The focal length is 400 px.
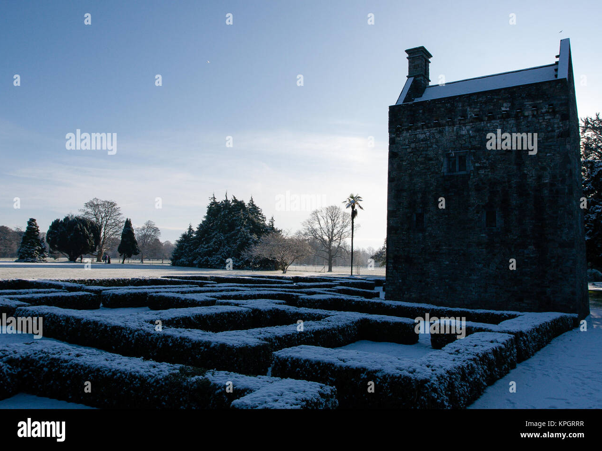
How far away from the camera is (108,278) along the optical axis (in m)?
23.1

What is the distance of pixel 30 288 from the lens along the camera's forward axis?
18178mm

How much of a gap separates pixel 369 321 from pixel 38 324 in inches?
363

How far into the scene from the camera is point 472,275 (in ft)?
56.7

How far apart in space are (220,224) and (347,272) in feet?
88.9

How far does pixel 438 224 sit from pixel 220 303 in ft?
34.2

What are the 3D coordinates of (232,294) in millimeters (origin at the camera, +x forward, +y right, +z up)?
(15654, -2680, -2690)

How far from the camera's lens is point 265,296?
16.6m

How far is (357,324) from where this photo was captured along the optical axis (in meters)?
11.4

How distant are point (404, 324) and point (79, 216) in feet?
204

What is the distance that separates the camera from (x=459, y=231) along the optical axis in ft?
58.3

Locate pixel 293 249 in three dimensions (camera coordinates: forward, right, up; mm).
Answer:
(54343, -961, -3225)

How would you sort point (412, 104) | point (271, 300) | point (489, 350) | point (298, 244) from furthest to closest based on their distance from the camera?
point (298, 244), point (412, 104), point (271, 300), point (489, 350)

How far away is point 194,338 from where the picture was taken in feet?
25.7

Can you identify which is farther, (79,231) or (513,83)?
(79,231)

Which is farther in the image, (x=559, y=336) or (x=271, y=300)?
(x=271, y=300)

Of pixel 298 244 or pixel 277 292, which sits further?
pixel 298 244

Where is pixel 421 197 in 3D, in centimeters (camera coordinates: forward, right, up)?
(1882, 564, 131)

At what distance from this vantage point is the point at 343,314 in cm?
1184

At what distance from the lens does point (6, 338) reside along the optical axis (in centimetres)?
1027

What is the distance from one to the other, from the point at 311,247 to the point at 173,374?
61.6 meters

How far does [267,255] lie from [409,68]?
118 ft

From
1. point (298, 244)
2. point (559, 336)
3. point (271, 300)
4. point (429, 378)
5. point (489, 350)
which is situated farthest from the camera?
point (298, 244)
